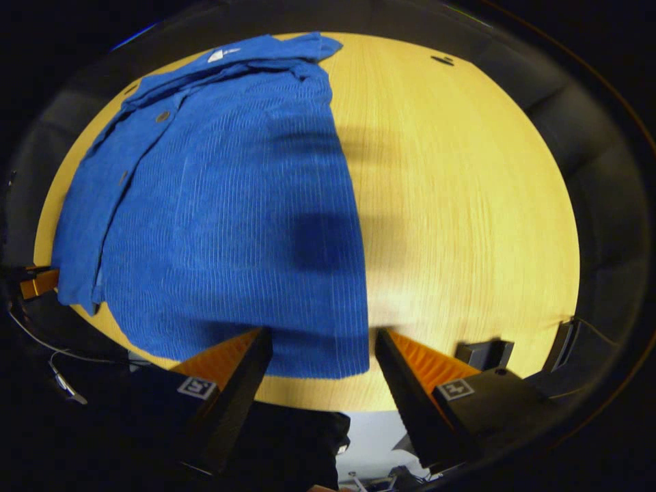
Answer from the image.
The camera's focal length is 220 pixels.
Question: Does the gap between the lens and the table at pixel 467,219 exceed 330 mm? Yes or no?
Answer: no

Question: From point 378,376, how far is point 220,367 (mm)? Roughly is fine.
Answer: 108

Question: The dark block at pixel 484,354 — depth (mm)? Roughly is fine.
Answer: 115

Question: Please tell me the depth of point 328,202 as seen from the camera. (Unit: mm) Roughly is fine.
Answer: 146

